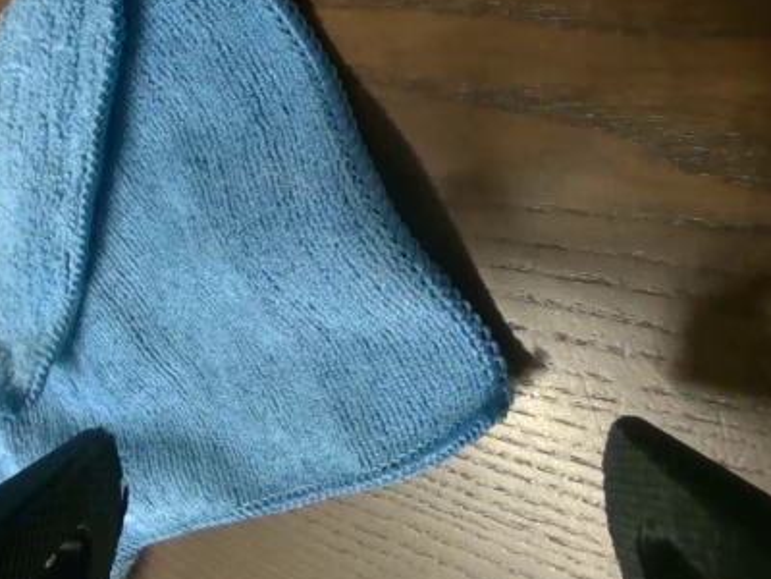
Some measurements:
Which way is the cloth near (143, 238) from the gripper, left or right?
Left

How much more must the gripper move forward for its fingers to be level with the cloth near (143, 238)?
7.7cm

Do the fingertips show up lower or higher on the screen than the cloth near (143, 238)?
Lower

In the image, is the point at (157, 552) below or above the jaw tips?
Below

